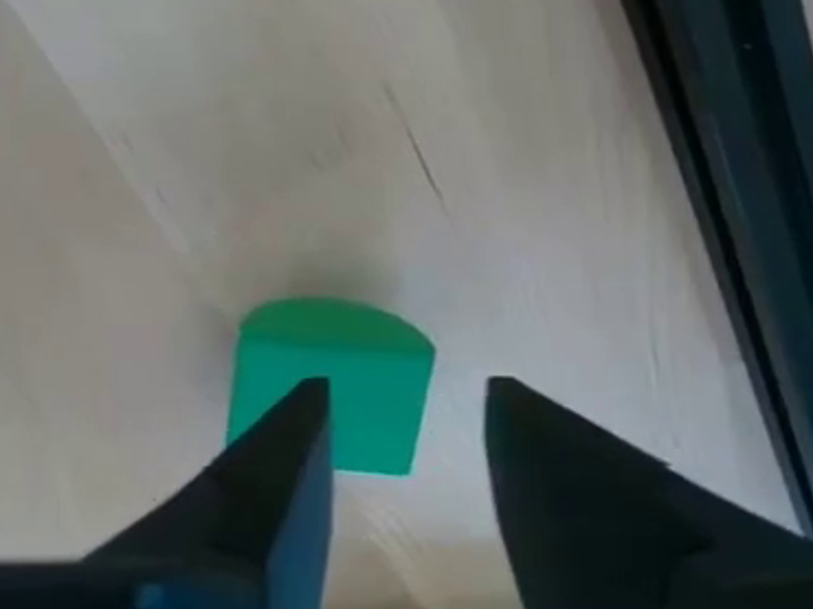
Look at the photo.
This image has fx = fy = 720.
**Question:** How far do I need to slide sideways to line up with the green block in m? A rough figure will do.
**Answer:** left by 0.01 meters

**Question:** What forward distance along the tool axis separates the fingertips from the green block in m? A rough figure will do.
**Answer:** 0.03 meters

